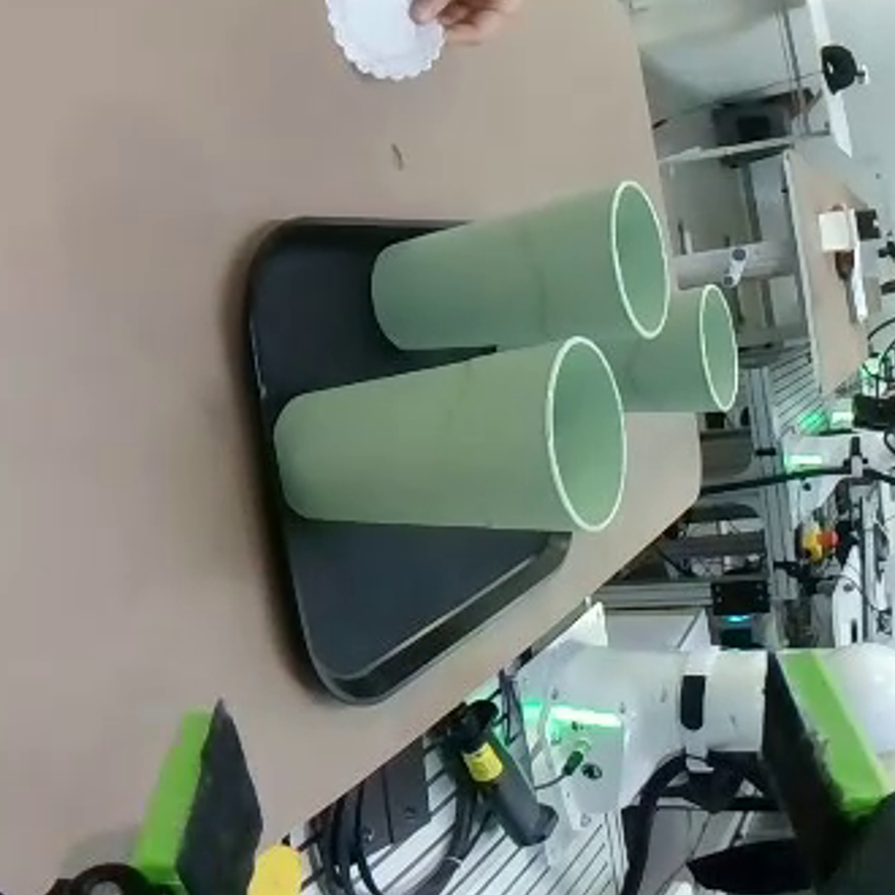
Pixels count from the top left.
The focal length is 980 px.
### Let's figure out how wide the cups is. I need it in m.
0.073 meters

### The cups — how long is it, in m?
0.170 meters

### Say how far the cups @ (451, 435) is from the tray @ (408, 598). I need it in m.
0.191 meters

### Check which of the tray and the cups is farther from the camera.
The tray

